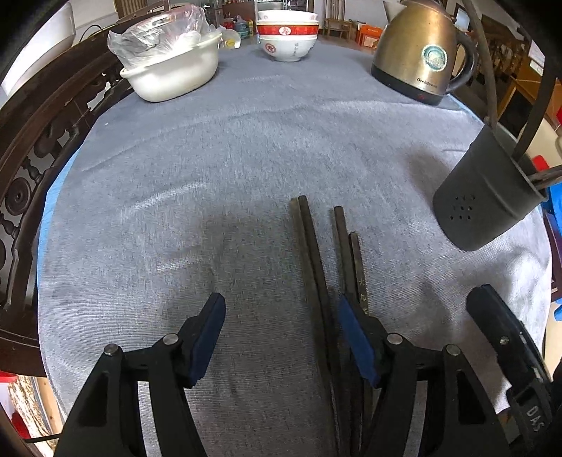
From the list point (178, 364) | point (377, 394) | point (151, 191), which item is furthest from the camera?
point (151, 191)

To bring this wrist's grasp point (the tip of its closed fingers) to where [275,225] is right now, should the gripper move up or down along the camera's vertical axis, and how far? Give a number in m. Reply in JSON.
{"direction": "up", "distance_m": 0.046}

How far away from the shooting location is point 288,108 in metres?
0.23

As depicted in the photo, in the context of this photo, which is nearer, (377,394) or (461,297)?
(377,394)

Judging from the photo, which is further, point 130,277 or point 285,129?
point 285,129

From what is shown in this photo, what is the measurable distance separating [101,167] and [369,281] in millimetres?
327

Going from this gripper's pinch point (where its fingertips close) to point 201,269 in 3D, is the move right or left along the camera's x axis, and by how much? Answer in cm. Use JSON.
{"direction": "left", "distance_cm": 5.6}

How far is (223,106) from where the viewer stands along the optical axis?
0.23 meters

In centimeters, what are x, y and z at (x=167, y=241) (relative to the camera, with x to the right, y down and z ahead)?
(-8.9, 0.0, 15.4)

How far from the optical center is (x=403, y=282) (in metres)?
0.14

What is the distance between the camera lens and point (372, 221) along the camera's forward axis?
159 millimetres

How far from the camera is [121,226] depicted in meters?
0.16

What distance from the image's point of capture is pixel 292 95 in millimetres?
243

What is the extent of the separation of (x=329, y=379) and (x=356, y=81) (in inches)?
16.10

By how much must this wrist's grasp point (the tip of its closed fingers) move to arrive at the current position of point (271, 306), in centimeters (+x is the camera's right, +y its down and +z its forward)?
(-0.5, 0.7, 0.3)

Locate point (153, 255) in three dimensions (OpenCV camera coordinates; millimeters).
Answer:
(-99, 11, 149)

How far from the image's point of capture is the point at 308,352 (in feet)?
0.39

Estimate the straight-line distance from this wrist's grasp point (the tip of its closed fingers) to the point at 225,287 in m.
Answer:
0.04

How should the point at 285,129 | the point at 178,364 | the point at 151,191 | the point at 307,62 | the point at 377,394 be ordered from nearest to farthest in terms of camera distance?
1. the point at 178,364
2. the point at 377,394
3. the point at 151,191
4. the point at 285,129
5. the point at 307,62

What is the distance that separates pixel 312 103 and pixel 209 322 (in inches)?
10.44

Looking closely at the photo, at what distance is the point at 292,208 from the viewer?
0.536ft

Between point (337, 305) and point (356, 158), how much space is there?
13.9cm

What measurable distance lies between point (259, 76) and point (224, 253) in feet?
1.00

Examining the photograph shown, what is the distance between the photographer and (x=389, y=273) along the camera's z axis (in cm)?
14.1

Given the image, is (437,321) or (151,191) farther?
(151,191)

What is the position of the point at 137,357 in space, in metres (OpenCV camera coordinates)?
(-0.058, 0.047, 0.064)

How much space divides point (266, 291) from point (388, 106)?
30.3 centimetres
